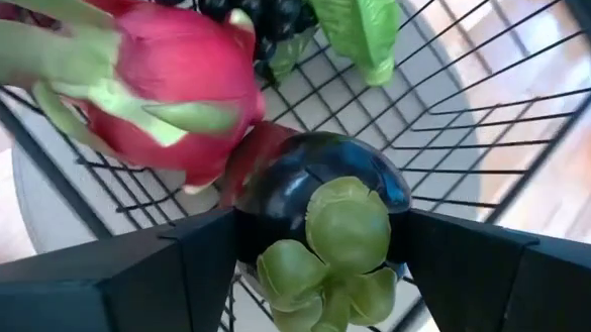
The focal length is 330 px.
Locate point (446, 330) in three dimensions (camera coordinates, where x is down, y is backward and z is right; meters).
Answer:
(0.044, -0.086, 0.040)

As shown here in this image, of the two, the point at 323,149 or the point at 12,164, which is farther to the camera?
the point at 12,164

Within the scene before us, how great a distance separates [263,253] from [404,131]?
24.2cm

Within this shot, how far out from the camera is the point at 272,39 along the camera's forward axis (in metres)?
0.205

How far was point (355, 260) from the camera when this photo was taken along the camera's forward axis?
0.278 ft

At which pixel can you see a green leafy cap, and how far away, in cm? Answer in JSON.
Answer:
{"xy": [329, 205], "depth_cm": 8.8}

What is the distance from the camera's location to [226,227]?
92 mm

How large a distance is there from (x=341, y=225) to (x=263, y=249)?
0.091 ft

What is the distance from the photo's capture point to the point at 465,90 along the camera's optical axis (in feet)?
1.022

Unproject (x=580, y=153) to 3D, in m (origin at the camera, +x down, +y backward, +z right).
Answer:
(-0.014, -0.376, 0.329)

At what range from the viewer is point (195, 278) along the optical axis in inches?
2.73

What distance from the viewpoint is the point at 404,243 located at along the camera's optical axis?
0.103m

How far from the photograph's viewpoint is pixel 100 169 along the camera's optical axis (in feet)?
0.709

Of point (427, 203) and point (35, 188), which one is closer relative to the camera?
point (35, 188)

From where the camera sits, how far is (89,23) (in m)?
0.108

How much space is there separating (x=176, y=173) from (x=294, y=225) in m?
0.163

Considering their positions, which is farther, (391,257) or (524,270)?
(391,257)

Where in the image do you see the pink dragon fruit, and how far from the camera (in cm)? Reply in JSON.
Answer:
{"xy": [160, 78], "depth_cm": 12.9}
